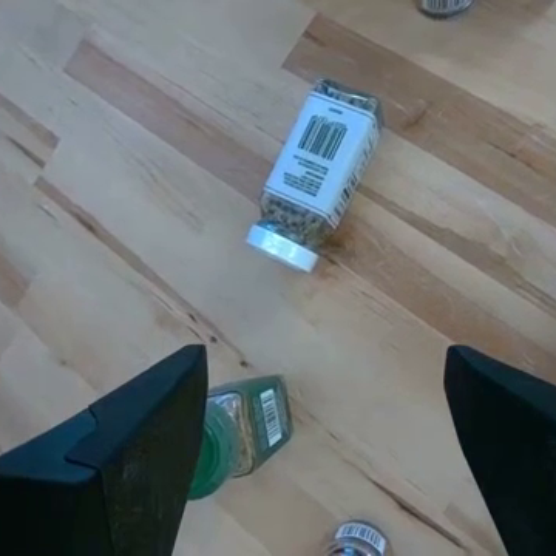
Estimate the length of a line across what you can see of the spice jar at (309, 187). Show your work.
Real span ≈ 10.5 cm
Edge pixels: (275, 256), (357, 92)
Span in pixels = √((357 − 275)² + (256 − 92)²) = 183 px
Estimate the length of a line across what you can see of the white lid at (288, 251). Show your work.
Real span ≈ 4.3 cm
Edge pixels: (249, 231), (313, 265)
Span in pixels = √((313 − 249)² + (265 − 231)²) = 72 px
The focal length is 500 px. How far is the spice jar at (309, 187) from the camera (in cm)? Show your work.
Distance from the camera = focal length × real span / span in pixels = 500 × 10.5 / 183 = 28.7 cm
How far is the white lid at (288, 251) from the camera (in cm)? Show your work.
Distance from the camera = focal length × real span / span in pixels = 500 × 4.3 / 72 = 29.9 cm
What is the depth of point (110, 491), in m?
0.06
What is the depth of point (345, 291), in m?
0.32
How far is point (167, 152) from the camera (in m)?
0.36
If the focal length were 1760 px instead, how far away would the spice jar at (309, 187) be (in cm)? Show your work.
Distance from the camera = focal length × real span / span in pixels = 1760 × 10.5 / 183 = 101.0 cm
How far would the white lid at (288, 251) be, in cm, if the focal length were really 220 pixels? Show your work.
Distance from the camera = focal length × real span / span in pixels = 220 × 4.3 / 72 = 13.1 cm
